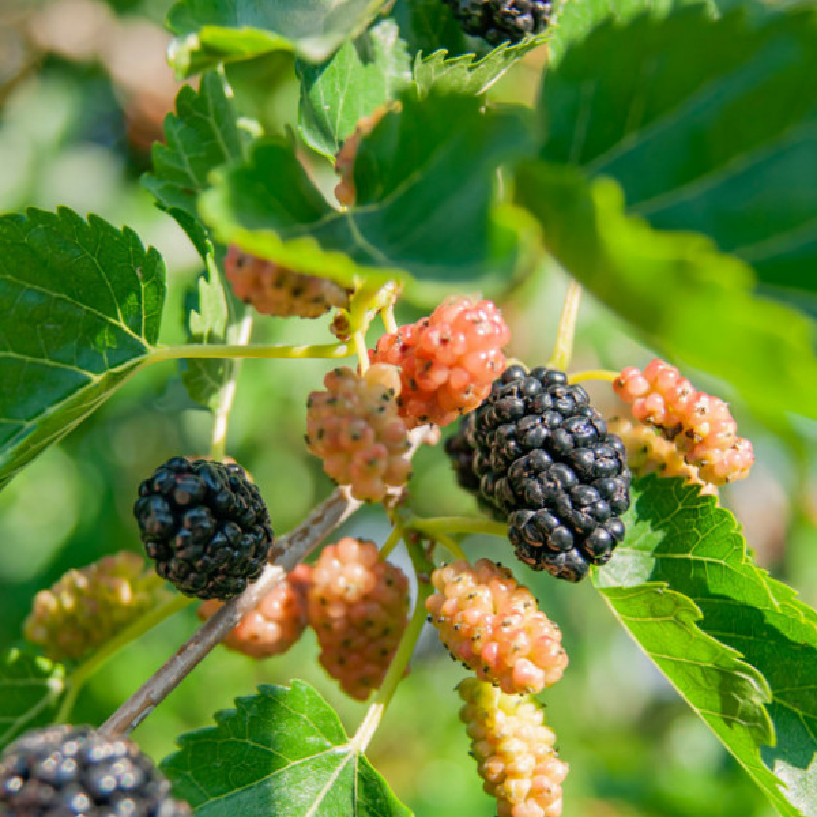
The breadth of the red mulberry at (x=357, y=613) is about 1.2 cm.
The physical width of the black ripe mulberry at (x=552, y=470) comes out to 1.6 cm.
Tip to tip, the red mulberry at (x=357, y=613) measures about 1.9 cm.
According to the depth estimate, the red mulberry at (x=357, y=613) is 15.7 cm from the camera.
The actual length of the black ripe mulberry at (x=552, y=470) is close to 2.3 cm.
